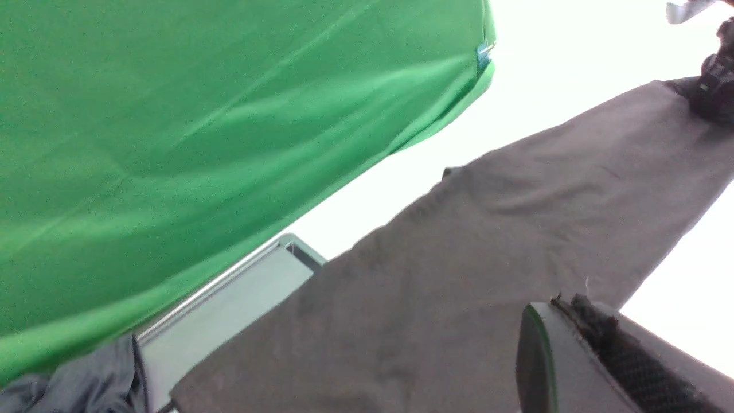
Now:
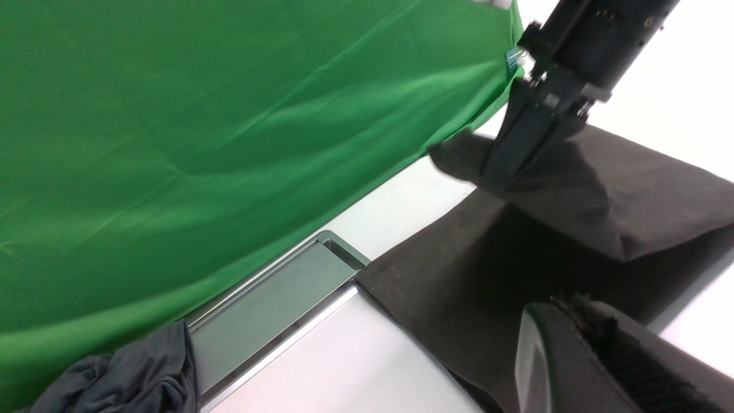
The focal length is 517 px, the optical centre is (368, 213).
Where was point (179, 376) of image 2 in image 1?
[127, 396]
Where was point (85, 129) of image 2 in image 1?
[15, 129]
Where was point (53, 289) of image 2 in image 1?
out of view
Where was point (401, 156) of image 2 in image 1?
[368, 154]
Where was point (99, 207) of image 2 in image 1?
[34, 214]
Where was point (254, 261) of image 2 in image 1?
[211, 267]
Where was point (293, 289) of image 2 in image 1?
[253, 297]
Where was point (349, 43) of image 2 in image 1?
[313, 35]
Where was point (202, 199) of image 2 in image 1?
[152, 203]
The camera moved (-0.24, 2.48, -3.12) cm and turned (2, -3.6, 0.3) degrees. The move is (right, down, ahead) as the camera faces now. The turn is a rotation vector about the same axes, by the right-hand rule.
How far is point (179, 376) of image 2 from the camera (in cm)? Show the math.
Same point in image 1: (127, 396)
Lens distortion: small
Corrected for the turn = (127, 396) rotated by (-2, 3.6, -0.3) degrees = (164, 413)
Parallax in y = 413 - 376 = 37 px
Pixels from centre = 413 - 213 = 200 px
Depth = (focal length * move down - pixels from centre * move ahead) / parallax = (517 * 2.48 - 200 * (-3.12)) / 37 = (1282.16 - (-624)) / 37 = 1906.16 / 37 = 51.5 cm
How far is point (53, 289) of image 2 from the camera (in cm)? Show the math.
Same point in image 1: out of view, so can't triangulate
Depth by eye ~ 51.3 cm
